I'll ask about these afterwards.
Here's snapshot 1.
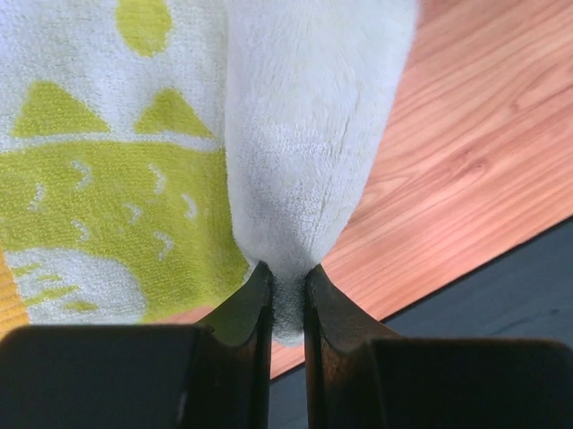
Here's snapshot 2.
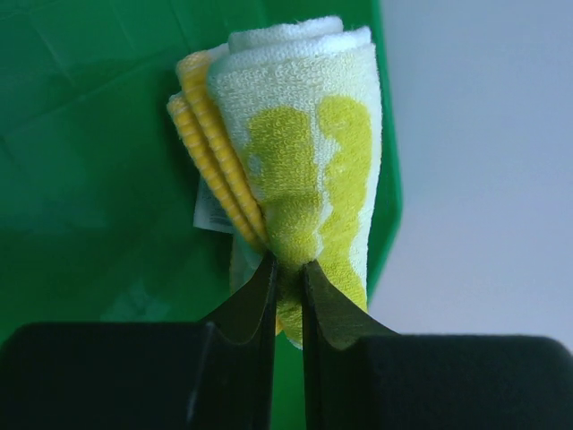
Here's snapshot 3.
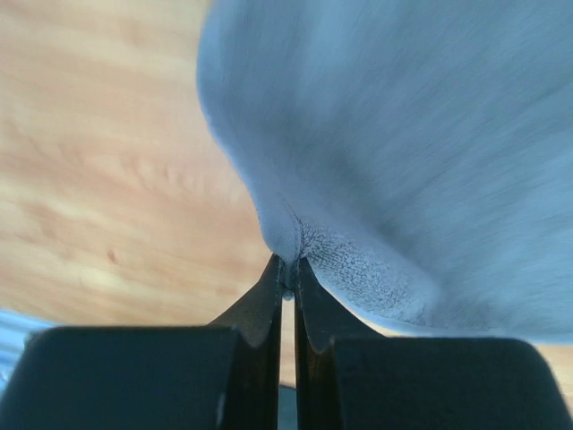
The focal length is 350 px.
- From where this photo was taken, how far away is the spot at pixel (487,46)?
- 19.3 cm
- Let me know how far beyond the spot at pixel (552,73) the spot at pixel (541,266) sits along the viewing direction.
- 5.0 cm
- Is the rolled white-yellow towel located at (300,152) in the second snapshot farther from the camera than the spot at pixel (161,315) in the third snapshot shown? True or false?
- false
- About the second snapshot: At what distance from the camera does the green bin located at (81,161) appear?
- 11.2 cm
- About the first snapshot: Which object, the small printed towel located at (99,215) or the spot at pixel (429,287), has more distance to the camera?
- the spot at pixel (429,287)
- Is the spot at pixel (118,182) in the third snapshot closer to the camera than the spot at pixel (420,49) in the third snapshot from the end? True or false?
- false
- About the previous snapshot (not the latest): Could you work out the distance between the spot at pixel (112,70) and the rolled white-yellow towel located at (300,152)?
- 7.1 cm
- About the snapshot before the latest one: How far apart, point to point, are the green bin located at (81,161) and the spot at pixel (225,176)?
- 4.6 cm
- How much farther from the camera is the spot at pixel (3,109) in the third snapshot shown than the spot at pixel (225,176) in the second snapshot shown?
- 11.2 cm
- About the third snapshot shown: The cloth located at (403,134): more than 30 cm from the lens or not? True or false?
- false
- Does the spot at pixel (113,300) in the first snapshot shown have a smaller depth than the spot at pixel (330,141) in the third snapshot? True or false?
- true
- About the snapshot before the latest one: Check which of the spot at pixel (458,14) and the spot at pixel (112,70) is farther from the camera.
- the spot at pixel (458,14)
